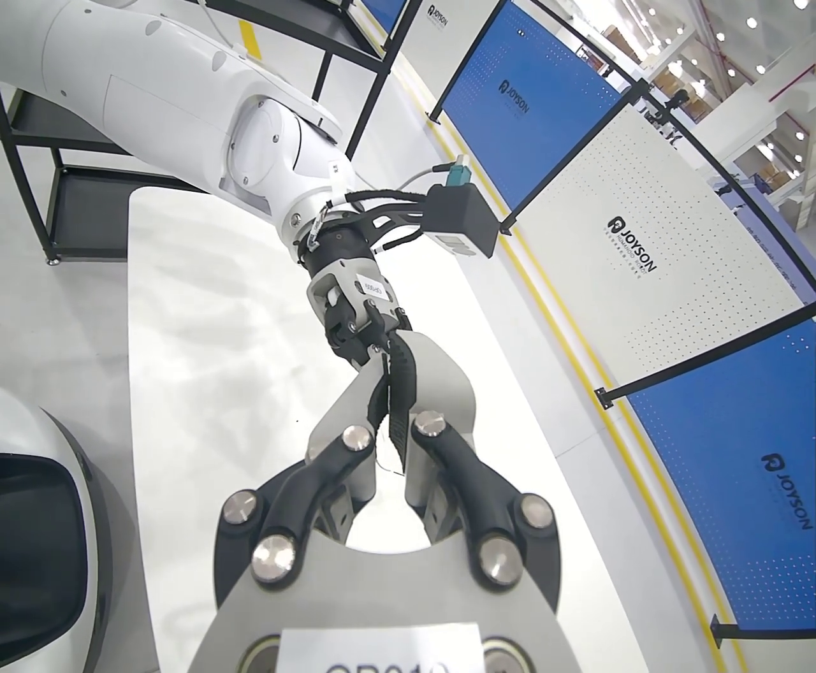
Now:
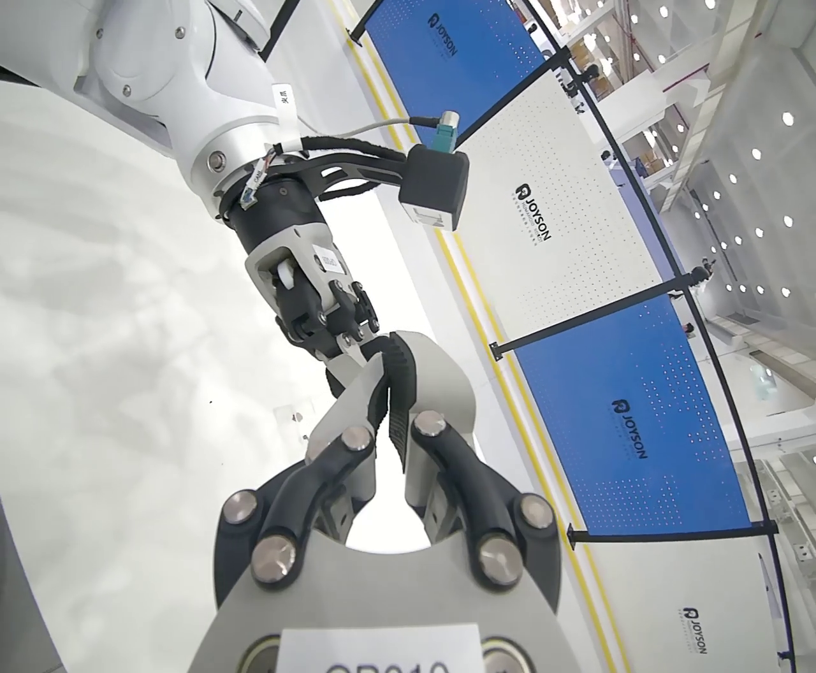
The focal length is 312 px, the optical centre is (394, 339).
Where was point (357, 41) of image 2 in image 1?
[435, 120]
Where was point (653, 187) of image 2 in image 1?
[781, 203]
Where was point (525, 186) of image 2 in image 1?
[618, 219]
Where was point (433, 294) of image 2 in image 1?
[523, 340]
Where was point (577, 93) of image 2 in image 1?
[668, 120]
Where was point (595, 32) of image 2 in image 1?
[680, 58]
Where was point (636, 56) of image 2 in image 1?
[731, 72]
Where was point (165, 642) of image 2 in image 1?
hidden
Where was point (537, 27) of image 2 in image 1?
[611, 68]
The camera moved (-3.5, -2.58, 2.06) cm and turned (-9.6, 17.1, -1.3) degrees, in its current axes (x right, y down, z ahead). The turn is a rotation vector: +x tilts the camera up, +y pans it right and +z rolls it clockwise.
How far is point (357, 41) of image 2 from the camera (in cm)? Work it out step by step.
In image 1: (435, 120)
Lens distortion: too large to triangulate
Estimated depth ≈ 219.0 cm
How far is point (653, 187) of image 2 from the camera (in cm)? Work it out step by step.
In image 1: (781, 203)
Lens distortion: too large to triangulate
Estimated depth ≈ 566.0 cm
